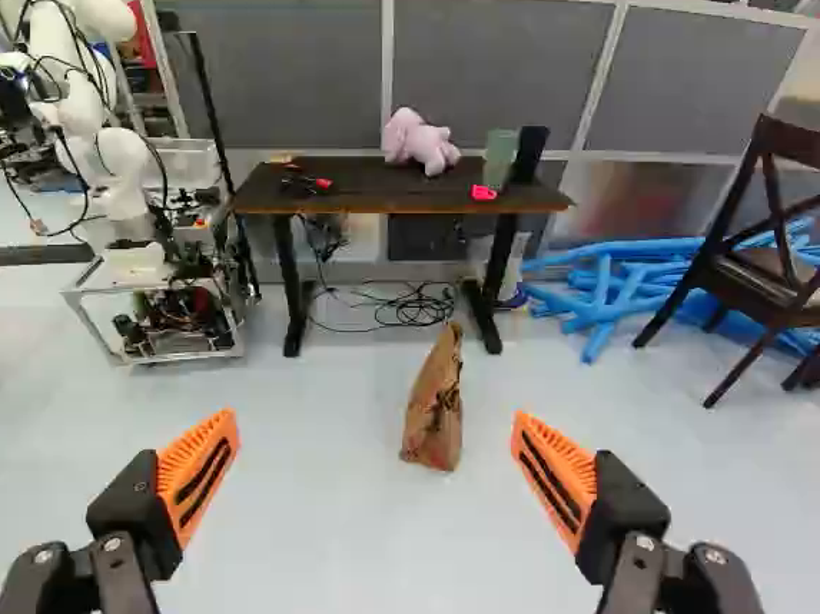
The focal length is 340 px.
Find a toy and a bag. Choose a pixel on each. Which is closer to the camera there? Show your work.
Toy: at (415, 140), depth ≈ 129.0 cm
Bag: at (434, 408), depth ≈ 97.4 cm
Compare the depths: 97.4 < 129.0
Closer to the camera: bag
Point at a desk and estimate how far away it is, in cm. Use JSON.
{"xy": [364, 205], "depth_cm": 106.4}
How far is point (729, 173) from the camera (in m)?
1.602
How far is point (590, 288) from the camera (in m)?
1.777
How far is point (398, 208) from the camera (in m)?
1.070
